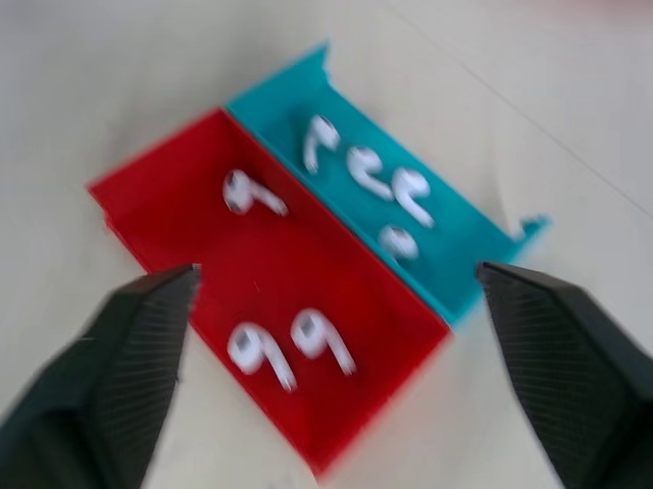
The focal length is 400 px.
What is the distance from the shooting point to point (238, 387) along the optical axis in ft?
0.644

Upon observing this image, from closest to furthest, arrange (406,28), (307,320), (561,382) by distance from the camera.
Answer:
(561,382) → (307,320) → (406,28)

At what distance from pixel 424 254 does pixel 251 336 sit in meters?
0.109

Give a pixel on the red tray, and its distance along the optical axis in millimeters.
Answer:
[256, 276], 221 millimeters

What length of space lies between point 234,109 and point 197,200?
0.057 m

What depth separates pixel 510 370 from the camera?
8.8 cm

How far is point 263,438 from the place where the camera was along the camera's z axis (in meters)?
0.186

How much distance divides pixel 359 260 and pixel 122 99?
0.640 feet

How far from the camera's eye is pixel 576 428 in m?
0.066

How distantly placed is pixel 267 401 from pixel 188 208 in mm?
118

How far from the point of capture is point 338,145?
0.261 m

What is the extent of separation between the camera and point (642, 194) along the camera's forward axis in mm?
260

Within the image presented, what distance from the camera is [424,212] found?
24.1 cm

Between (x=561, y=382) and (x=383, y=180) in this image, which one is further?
(x=383, y=180)

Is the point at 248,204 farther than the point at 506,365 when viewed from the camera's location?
Yes

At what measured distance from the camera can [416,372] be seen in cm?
17.9

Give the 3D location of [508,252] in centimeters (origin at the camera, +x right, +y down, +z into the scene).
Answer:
(10.8, 0.5, 23.1)

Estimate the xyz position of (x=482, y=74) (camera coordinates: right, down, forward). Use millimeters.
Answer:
(121, -127, 301)
